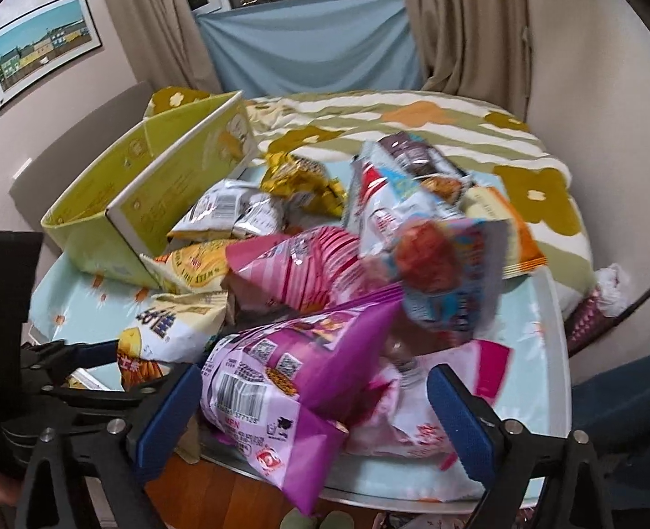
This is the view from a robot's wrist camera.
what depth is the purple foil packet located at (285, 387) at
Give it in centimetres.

11.4

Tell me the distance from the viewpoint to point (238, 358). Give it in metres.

0.124

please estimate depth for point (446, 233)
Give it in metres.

0.102

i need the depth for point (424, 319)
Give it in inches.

5.5

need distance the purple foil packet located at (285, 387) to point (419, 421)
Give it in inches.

2.7

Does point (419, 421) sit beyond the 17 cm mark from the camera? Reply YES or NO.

NO.

